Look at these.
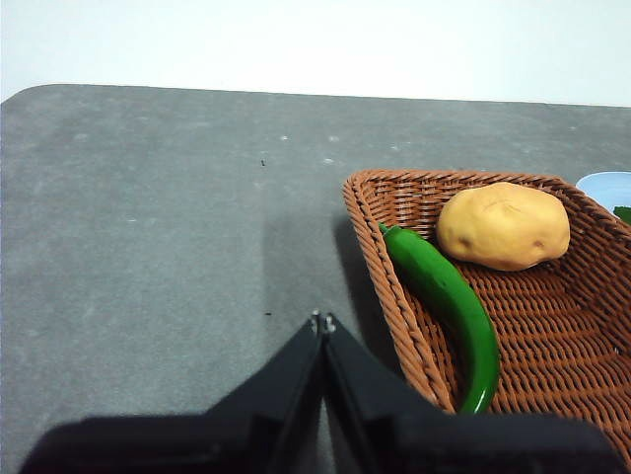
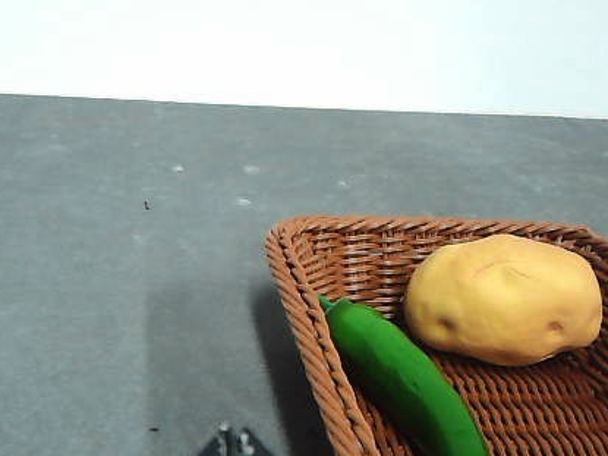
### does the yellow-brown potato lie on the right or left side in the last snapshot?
right

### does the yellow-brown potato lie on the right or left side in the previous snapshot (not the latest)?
right

